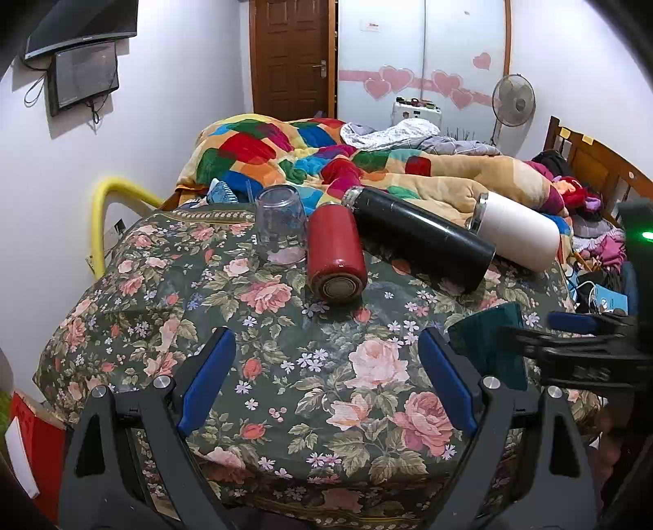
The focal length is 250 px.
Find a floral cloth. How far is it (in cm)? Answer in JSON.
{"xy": [327, 425], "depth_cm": 18.2}
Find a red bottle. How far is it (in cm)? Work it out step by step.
Pixel: (336, 262)
Opposite edges: (308, 253), (362, 253)
Apparent size = 362 - 308 = 54 px
Actual size ≈ 5.6 cm
Depth = focal length × actual size / apparent size = 250 × 5.6 / 54 = 25.9 cm
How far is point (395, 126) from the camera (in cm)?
95.5
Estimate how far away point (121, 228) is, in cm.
101.3
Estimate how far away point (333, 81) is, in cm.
167.1
